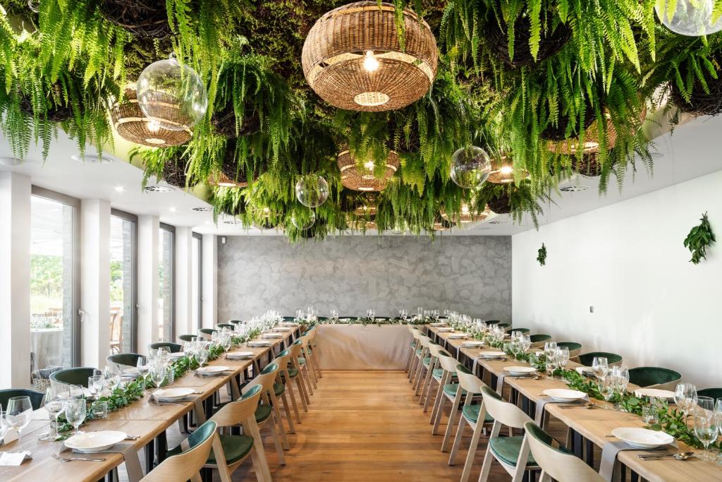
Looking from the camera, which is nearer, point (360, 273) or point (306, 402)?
point (306, 402)

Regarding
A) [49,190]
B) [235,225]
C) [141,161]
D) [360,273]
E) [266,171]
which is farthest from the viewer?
[360,273]

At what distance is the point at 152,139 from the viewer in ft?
9.08

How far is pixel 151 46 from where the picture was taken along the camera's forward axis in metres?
2.78

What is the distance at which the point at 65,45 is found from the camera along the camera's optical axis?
1.63 metres

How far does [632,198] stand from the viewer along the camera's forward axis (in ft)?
22.2

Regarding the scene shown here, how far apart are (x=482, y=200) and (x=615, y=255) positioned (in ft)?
9.74

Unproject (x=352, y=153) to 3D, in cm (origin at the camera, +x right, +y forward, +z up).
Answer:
(-6, 323, 58)

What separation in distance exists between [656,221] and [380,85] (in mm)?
5626

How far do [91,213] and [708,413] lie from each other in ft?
23.8

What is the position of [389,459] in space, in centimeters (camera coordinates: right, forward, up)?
(28, 469, -211)

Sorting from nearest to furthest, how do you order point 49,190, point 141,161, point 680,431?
point 680,431
point 141,161
point 49,190

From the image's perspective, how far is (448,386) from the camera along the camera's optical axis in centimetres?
536

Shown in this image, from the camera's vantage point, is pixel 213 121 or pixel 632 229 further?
pixel 632 229

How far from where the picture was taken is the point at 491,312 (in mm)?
12508

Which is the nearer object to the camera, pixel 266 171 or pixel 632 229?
pixel 266 171

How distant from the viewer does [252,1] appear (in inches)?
102

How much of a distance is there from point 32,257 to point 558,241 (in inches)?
336

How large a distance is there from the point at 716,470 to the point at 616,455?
41cm

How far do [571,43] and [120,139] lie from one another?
164 inches

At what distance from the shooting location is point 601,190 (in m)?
2.89

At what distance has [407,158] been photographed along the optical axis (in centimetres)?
368

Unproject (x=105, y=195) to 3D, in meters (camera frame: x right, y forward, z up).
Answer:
(-3.52, 6.67, 0.62)
